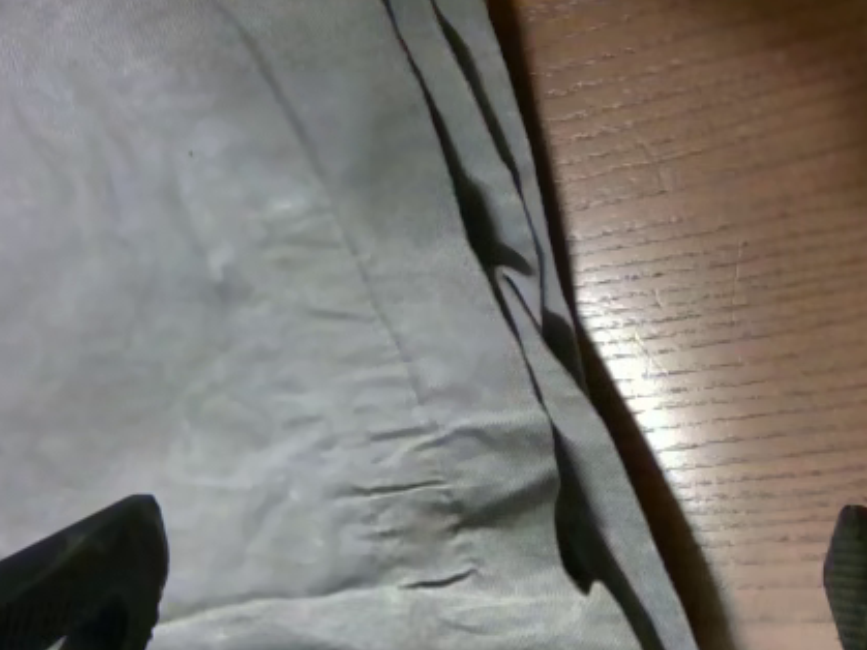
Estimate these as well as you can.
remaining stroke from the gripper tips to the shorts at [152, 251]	0.09 meters.
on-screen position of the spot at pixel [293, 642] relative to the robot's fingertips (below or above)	Below.
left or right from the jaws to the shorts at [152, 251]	Left.
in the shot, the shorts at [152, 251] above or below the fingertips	Above.
